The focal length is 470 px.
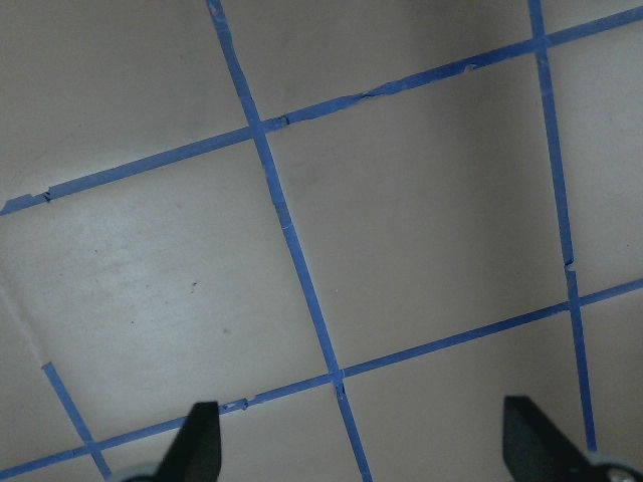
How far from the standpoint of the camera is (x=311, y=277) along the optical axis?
41.9 centimetres

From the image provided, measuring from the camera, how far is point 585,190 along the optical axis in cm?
41.5

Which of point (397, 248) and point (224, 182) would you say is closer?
point (224, 182)

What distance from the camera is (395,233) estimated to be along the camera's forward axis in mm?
412

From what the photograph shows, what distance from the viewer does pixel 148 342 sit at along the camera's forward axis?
42.4 centimetres

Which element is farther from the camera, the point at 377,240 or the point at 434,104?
the point at 377,240

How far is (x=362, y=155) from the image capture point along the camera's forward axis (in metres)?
0.389

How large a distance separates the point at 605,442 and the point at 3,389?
61.4 centimetres

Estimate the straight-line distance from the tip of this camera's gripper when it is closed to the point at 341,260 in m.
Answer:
0.259

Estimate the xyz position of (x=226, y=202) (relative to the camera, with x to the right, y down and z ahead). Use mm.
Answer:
(-81, -34, 392)

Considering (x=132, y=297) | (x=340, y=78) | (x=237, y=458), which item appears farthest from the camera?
(x=237, y=458)

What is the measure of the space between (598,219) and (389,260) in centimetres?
19.5

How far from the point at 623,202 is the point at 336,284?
27.1 cm

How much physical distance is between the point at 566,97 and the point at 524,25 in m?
0.070

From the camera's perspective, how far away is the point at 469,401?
0.474 m

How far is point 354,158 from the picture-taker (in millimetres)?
389

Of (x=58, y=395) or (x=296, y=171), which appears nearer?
(x=296, y=171)

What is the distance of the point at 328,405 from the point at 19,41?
402 millimetres

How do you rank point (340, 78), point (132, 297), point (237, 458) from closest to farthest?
1. point (340, 78)
2. point (132, 297)
3. point (237, 458)

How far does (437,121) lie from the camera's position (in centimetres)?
38.5

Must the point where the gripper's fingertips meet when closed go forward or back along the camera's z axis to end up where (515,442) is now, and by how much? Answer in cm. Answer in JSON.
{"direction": "back", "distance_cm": 2.5}

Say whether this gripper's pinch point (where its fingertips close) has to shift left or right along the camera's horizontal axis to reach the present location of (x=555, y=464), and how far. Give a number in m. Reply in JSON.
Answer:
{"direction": "right", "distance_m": 0.044}

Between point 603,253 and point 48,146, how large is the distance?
49.1cm

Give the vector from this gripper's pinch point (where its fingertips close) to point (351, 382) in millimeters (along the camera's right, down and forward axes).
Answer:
(15, 78, 294)

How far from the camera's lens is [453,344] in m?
0.453

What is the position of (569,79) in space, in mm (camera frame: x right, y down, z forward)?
(203, -135, 384)

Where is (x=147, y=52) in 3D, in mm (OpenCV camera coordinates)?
(-132, -143, 351)
